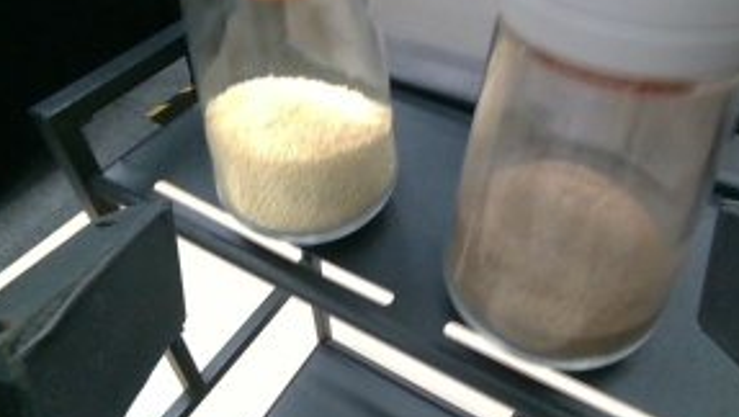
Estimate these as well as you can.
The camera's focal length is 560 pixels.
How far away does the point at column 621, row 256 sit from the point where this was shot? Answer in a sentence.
The camera is 0.142 meters from the point at column 621, row 256.

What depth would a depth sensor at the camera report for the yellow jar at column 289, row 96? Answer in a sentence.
I'd say 0.171 meters.

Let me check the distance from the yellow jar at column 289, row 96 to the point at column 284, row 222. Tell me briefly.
Looks like 0.046 meters.

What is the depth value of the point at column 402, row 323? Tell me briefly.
About 0.182 meters from the camera.

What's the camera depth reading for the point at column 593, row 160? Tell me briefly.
Depth: 0.129 meters.

